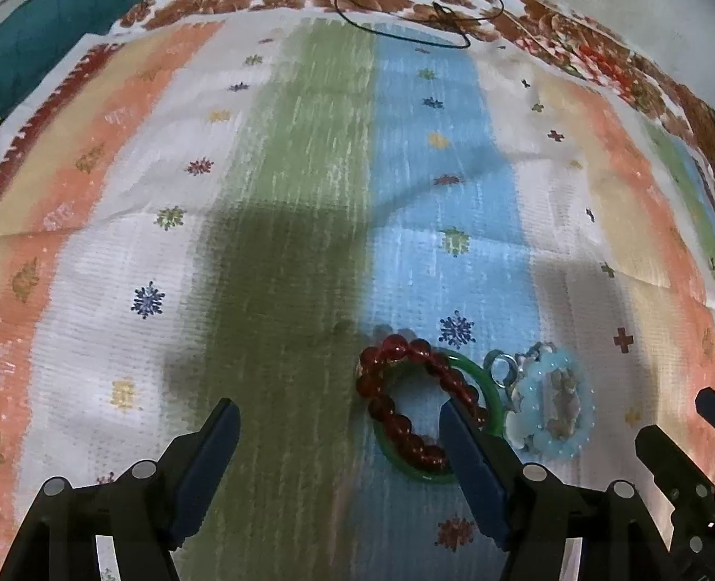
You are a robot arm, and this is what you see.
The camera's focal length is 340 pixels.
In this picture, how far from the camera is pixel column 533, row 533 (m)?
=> 0.050 m
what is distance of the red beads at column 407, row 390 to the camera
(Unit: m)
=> 0.175 m
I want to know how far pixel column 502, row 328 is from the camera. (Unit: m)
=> 0.195 m
